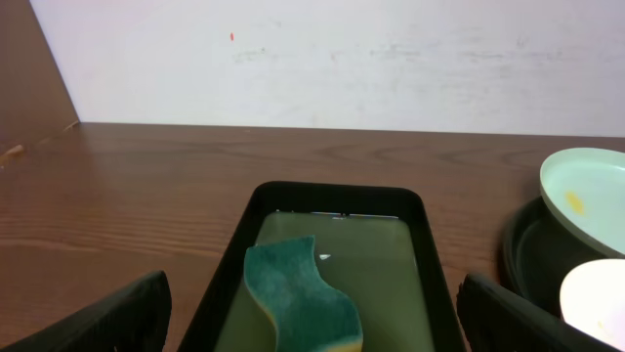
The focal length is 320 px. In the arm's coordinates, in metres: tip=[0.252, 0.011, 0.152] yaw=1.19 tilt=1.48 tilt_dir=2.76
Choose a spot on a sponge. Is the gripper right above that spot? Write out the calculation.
Sponge: pixel (311, 312)
Spot straight below the gripper: below the picture
Offset right in the picture ≈ -0.002 m
Offset up in the picture ≈ 0.088 m
Picture right, in the arm's axes = (cos(yaw), sin(yaw)) = (cos(1.19), sin(1.19)) = (0.372, 0.928)
Picture up, in the arm's axes = (-sin(yaw), cos(yaw)) = (-0.928, 0.372)
Move = offset right × picture right + offset up × picture up = -0.002 × (0.372, 0.928) + 0.088 × (-0.928, 0.372) = (-0.082, 0.031) m
Goal = tip + move = (0.252, 0.011) + (-0.082, 0.031) = (0.170, 0.042) m
Length of the move = √((-0.082)² + 0.031²) = 0.088 m
Lined up (within 0.02 m)? 0.088 ≥ 0.02, so no
